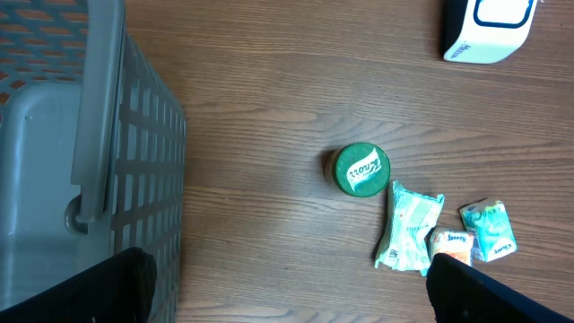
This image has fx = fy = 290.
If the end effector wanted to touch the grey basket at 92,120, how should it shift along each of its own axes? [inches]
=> Measured from the fingertips in the gripper frame, the grey basket at 92,120 lies 3.9 in left, 1.0 in up and 2.8 in forward.
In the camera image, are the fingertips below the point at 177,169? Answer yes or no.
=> Yes.
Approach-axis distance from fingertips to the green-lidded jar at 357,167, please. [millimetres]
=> Around 228 mm forward.
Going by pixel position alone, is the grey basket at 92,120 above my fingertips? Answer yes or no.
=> Yes.
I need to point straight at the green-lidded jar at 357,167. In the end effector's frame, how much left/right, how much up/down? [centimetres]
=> The alignment correction needed for the green-lidded jar at 357,167 in gripper coordinates is 8.0 cm right and 8.1 cm down.
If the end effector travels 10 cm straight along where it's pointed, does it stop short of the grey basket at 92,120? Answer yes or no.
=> No.
